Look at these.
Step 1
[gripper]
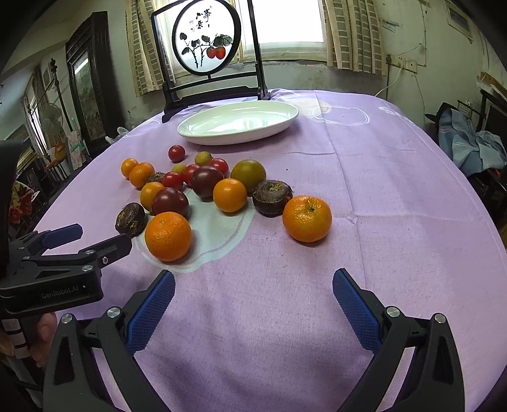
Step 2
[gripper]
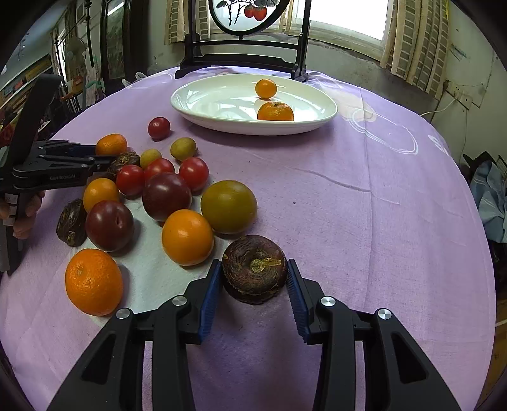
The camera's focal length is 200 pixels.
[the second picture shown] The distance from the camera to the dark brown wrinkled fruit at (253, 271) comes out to 4.1 inches.
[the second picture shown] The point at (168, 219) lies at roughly 4.7 inches from the camera.
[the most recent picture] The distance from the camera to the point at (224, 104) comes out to 10.9 inches.
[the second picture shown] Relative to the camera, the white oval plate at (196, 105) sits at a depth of 10.7 inches.
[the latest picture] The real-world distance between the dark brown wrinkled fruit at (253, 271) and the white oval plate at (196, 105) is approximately 11.3 inches.
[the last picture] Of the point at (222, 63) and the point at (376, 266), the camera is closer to the point at (376, 266).
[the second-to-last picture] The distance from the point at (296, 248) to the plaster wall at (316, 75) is 45.8 inches.
